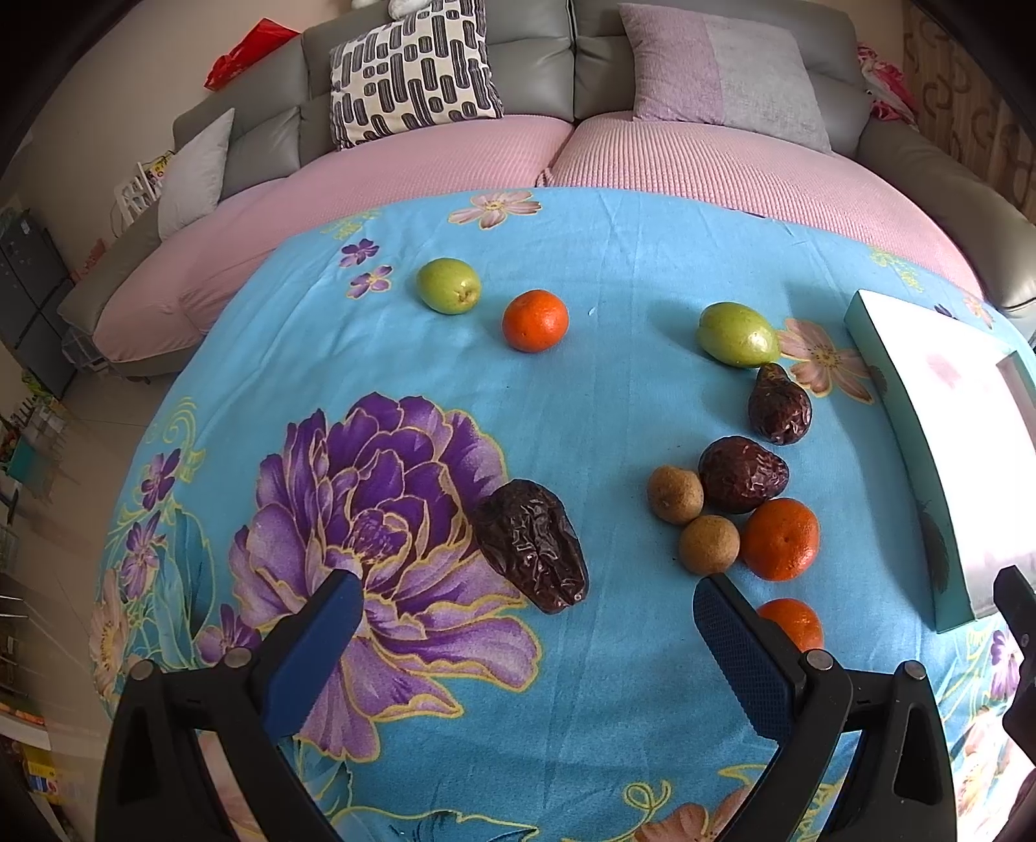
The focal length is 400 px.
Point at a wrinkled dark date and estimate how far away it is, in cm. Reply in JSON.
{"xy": [526, 539], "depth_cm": 14.6}
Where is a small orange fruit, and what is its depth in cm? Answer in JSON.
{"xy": [793, 615], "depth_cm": 11.9}
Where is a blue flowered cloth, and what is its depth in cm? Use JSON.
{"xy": [340, 425], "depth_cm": 21.6}
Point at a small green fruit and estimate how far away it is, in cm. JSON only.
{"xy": [735, 334], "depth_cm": 19.0}
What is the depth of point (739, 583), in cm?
14.9
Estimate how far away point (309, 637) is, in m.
0.074
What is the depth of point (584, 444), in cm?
19.2
